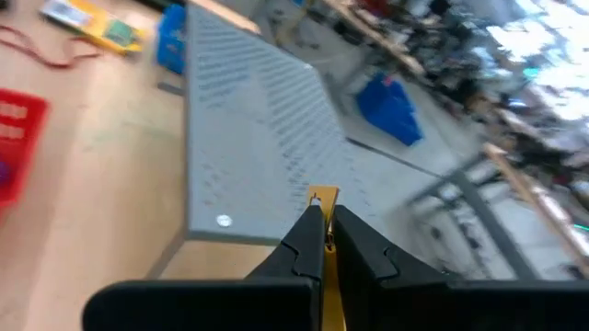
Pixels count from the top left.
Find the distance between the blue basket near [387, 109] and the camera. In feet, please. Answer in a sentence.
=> The distance from the camera to the blue basket near [387, 109] is 10.8 ft.
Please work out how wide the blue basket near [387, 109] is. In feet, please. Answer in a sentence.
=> The blue basket near [387, 109] measures 1.6 ft across.
